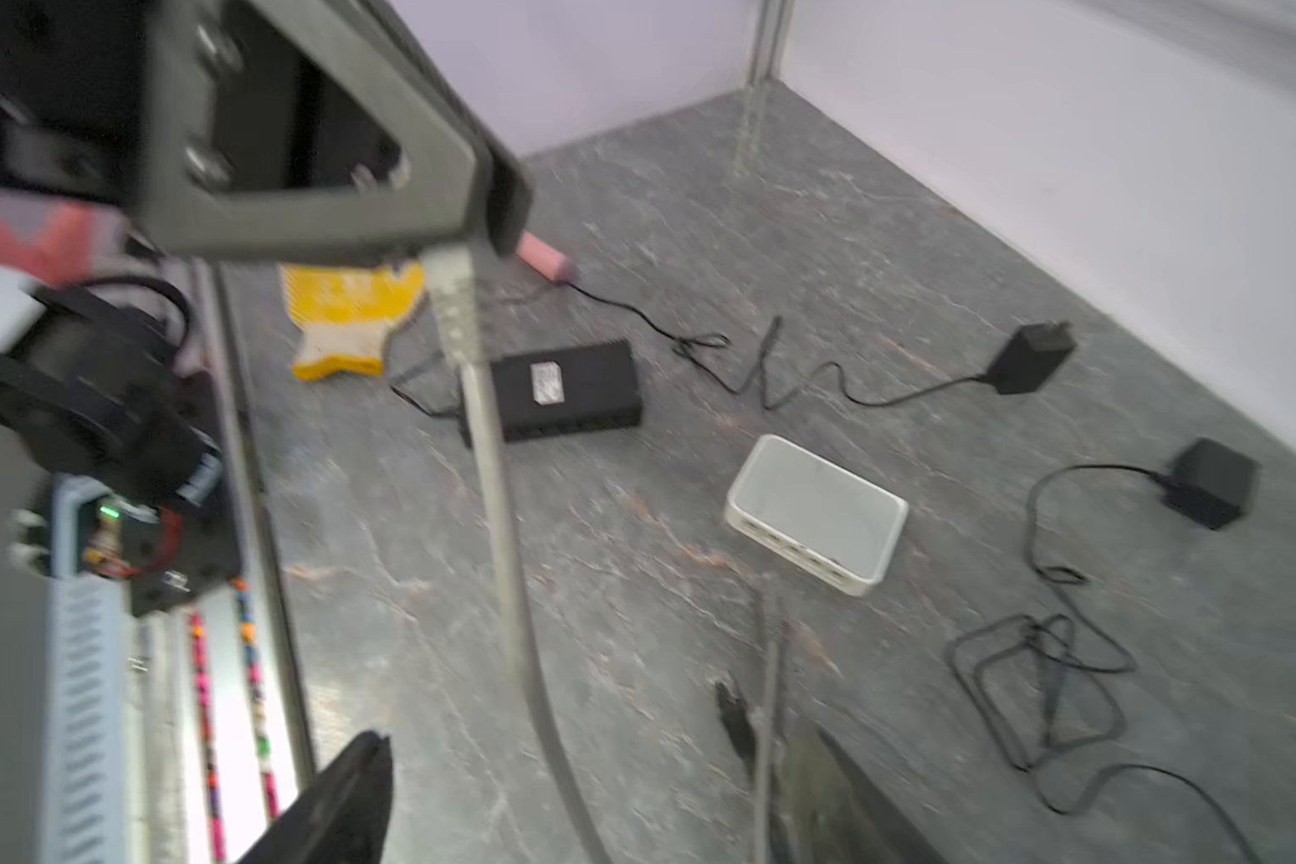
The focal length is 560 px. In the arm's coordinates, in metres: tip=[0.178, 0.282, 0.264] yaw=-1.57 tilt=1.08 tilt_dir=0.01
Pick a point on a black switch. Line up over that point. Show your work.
Black switch: at (560, 388)
Going straight down, the gripper lands at: (591, 833)
Offset right in the picture ≈ -0.019 m
Offset up in the picture ≈ 0.272 m
Picture right, in the arm's axes = (cos(yaw), sin(yaw)) = (cos(-1.57), sin(-1.57)) = (0.001, -1.000)
Picture up, in the arm's axes = (-sin(yaw), cos(yaw)) = (1.000, 0.001)
Move = offset right · picture right + offset up · picture up = -0.019 · (0.001, -1.000) + 0.272 · (1.000, 0.001) = (0.272, 0.019) m
New position = tip + move = (0.178, 0.282) + (0.272, 0.019) = (0.450, 0.301) m
Distance to move = √(0.272² + 0.019²) = 0.273 m
Lined up before the move (within 0.02 m)? 0.273 ≥ 0.02, so no
